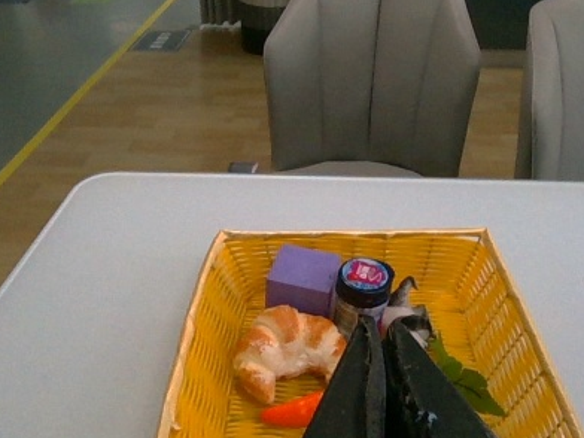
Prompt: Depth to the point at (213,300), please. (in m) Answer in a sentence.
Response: From the lens, the point at (213,300) is about 0.535 meters away.

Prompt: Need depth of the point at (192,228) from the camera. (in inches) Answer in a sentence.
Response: The point at (192,228) sits 28.9 inches from the camera.

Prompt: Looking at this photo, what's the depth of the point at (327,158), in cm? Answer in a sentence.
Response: Seen from the camera, the point at (327,158) lies at a depth of 133.6 centimeters.

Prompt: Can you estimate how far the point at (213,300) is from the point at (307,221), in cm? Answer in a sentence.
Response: The segment joining the point at (307,221) and the point at (213,300) has a length of 23.5 centimeters.

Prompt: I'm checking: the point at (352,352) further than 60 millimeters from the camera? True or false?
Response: True.

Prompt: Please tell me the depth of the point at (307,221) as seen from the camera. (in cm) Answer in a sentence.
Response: From the lens, the point at (307,221) is about 74.0 centimeters away.

